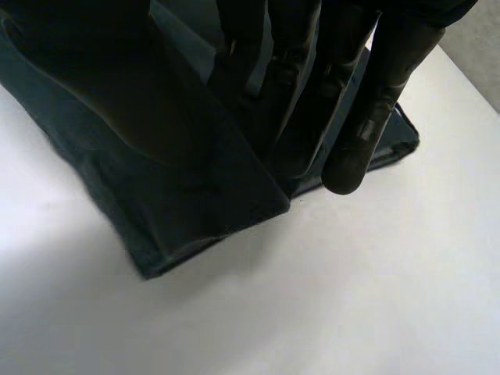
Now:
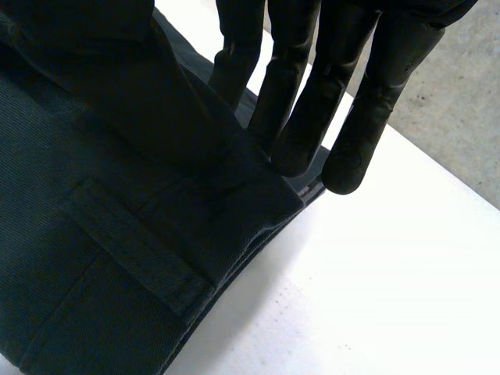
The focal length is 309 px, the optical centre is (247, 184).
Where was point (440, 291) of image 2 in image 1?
[465, 252]
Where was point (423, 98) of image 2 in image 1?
out of view
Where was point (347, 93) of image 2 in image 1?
[439, 46]
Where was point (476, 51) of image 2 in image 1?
out of view
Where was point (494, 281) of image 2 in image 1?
out of view
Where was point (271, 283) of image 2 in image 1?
[311, 201]
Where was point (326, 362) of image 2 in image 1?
[341, 267]
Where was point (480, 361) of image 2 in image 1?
[480, 312]
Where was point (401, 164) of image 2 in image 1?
[474, 132]
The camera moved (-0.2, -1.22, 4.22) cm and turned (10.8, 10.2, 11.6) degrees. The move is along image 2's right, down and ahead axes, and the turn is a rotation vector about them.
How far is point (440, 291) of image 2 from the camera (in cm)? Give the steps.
Match in image 1: (465, 252)
Lens distortion: small
Without the rotation = (465, 252) rotated by (-10.8, -10.2, -11.6) degrees = (413, 267)
Parallax in x = 413 - 440 = -27 px
Pixels from centre = 413 - 247 = 166 px
Depth = (focal length · move right - pixels from centre · move ahead) / parallax = (309 · (-0.2) - 166 · 4.22) / (-27) = (-61.8 - 700.52) / (-27) = -762.32 / (-27) = 28.2 cm
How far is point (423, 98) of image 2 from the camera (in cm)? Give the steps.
Match in image 1: out of view, so can't triangulate
Estimated depth ≈ 59.6 cm
